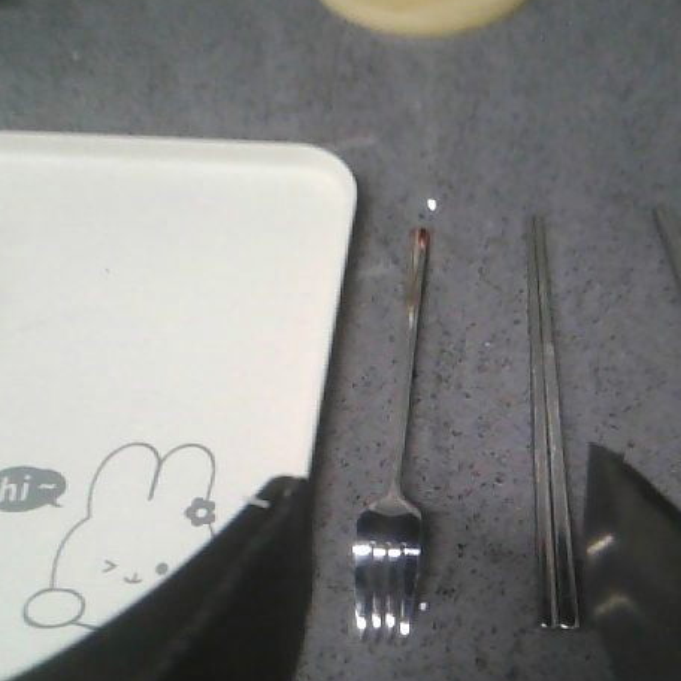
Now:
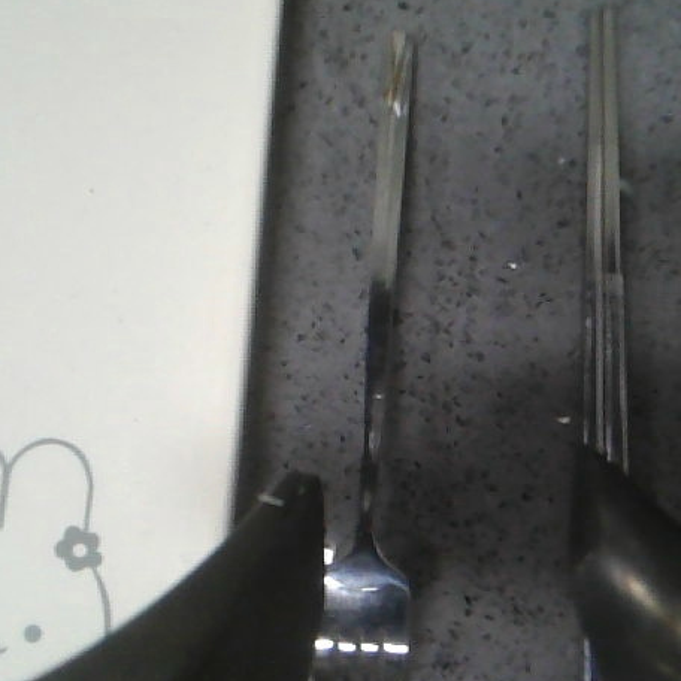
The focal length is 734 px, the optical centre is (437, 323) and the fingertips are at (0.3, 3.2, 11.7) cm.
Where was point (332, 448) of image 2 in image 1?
[371, 450]
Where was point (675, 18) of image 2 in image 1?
[577, 220]
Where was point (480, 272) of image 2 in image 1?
[467, 348]
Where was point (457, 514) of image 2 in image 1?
[453, 491]
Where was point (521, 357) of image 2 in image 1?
[494, 395]
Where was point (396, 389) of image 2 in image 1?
[414, 414]
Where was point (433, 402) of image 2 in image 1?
[437, 422]
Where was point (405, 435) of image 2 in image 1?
[419, 442]
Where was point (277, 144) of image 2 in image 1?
[345, 282]
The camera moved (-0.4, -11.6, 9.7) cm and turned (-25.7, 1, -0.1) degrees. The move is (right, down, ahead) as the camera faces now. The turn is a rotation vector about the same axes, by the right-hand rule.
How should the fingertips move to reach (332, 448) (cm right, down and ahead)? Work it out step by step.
Match in image 1: (371, 450)
Lens distortion: small
Without the rotation = (371, 450) rotated by (25.7, -1, 0.1) degrees = (356, 114)
Shift in y = 114 − 448 = -334 px
Pixels from centre = 114 − 323 = -209 px
Depth = (focal length × move down − pixels from centre × move ahead) ÷ shift = (734 × (-11.6) − (-209) × 9.7) ÷ (-334) = (-8514.4 − (-2027.3)) ÷ (-334) = -6487.1 ÷ (-334) = 19.4 cm
Right of the camera = (x − centre x) × depth ÷ focal length = (332 − 437) × 19.4 ÷ 734 = -2.8 cm
Down from the camera = (y − centre y) × depth ÷ focal length = (448 − 323) × 19.4 ÷ 734 = 3.3 cm
Offset = (right, down, depth) − fingertips = (-2.8, 3.3, 19.4) − (0.3, 3.2, 11.7) = (-3.1, 0.1, 7.7) cm
If I closed now, would that point be between the fingertips? no
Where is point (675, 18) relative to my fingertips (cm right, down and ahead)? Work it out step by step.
Match in image 1: (577, 220)
Lens distortion: small
Without the rotation = (577, 220) rotated by (25.7, -1, 0.1) degrees = (589, -165)
Shift in y = -165 − 18 = -183 px
Pixels from centre = -165 − 323 = -488 px
Depth = (focal length × move down − pixels from centre × move ahead) ÷ shift = (734 × (-11.6) − (-488) × 9.7) ÷ (-183) = (-8514.4 − (-4733.6)) ÷ (-183) = -3780.8 ÷ (-183) = 20.7 cm
Right of the camera = (x − centre x) × depth ÷ focal length = (675 − 437) × 20.7 ÷ 734 = 6.7 cm
Down from the camera = (y − centre y) × depth ÷ focal length = (18 − 323) × 20.7 ÷ 734 = -8.6 cm
Offset = (right, down, depth) − fingertips = (6.7, -8.6, 20.7) − (0.3, 3.2, 11.7) = (6.4, -11.8, 9.0) cm
If I closed now, would that point be between the fingertips? no
